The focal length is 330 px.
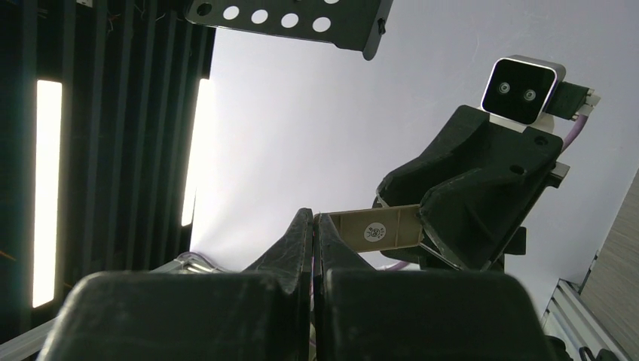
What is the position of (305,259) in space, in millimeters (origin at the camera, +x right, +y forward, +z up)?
(-4, 89, -21)

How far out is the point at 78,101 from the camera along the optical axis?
1.554 m

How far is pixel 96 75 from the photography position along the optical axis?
151.1 centimetres

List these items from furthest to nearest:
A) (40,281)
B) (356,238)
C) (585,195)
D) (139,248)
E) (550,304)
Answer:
(139,248) > (40,281) > (550,304) > (585,195) > (356,238)

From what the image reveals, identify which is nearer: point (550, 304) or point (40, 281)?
point (550, 304)

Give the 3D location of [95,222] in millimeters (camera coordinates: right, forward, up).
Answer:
(-1310, 1870, -240)

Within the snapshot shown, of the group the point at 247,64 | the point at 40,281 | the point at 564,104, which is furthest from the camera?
the point at 40,281

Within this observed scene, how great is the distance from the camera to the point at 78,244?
1768 mm

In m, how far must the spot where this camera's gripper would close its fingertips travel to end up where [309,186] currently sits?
0.670

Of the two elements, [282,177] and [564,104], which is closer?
[564,104]

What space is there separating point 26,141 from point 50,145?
0.081 m

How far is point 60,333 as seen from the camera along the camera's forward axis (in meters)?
0.030

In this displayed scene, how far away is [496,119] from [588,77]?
529mm

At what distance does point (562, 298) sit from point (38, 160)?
1923mm

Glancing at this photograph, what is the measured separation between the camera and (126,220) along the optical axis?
6.567 ft

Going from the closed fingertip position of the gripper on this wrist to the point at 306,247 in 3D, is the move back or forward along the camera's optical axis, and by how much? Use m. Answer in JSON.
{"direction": "back", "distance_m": 0.050}

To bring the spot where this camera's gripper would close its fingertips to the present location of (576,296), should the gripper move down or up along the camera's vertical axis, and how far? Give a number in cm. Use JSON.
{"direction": "down", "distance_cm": 19.8}

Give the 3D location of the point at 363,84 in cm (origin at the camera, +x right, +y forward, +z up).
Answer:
(9.5, 73.6, 22.0)

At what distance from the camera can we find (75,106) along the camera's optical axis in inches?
61.51

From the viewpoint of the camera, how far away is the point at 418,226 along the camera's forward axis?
0.512 ft

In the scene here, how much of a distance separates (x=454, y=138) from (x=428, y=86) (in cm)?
53.8

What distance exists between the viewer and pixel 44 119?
4.596 ft

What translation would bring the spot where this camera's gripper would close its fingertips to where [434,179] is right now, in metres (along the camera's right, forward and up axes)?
(0.066, 0.032, 0.018)

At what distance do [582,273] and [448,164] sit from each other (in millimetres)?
683

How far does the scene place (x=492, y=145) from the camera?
20.7 cm

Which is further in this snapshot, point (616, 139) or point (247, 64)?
point (247, 64)

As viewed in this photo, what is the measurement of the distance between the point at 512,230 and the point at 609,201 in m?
0.611
